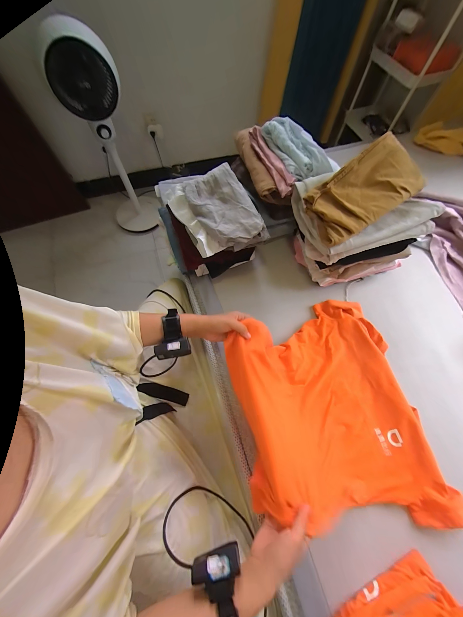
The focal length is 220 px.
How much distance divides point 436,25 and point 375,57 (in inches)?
14.36

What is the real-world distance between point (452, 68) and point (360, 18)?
517 millimetres

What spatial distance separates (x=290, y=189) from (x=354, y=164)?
0.147 meters

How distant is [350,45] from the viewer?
3.869ft

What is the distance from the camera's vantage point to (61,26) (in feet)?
2.039

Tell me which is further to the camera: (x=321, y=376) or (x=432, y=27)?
(x=432, y=27)

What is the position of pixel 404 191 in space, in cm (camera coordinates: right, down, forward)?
(39.3, -26.7, 49.5)

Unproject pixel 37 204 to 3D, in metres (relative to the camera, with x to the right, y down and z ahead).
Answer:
(-1.291, -0.696, 1.450)

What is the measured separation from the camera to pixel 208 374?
0.621 meters

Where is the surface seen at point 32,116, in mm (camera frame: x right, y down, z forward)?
(-1028, -997, 1128)

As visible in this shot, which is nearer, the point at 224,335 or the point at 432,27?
the point at 224,335

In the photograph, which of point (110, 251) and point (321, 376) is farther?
point (110, 251)

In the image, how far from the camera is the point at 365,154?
20.14 inches

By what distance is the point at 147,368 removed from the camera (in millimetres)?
520

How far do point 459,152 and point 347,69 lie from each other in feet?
2.741

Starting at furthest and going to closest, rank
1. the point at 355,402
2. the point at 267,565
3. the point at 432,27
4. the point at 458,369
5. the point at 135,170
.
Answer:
the point at 135,170 > the point at 432,27 > the point at 458,369 > the point at 355,402 > the point at 267,565

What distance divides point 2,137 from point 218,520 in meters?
1.991

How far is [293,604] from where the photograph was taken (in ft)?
1.321

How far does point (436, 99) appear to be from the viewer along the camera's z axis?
109.9 cm

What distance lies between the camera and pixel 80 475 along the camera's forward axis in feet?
0.821

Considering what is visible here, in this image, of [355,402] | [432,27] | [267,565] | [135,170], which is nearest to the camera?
[267,565]

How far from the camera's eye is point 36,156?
128.9 cm

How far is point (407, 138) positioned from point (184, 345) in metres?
1.381
